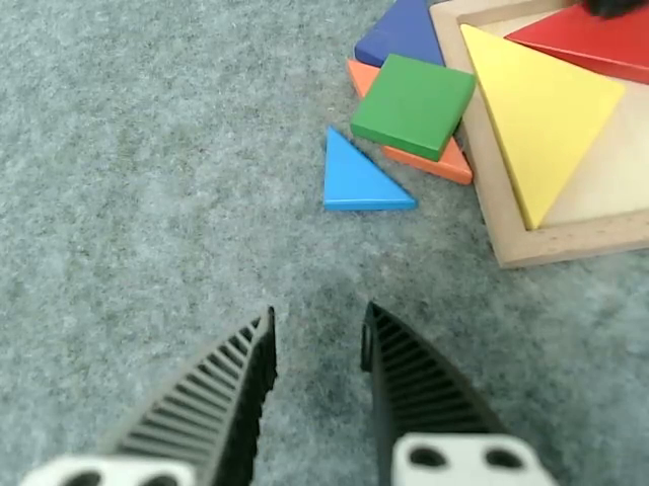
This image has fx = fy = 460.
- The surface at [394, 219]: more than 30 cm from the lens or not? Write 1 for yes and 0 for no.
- 0
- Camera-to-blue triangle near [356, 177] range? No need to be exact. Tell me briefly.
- Around 16 cm.
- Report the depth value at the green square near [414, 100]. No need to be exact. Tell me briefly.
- Approximately 16 cm.
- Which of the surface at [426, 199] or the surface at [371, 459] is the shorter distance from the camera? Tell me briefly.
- The surface at [371, 459].
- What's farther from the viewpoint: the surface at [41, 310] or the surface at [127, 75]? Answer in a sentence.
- The surface at [127, 75] is the more distant one.
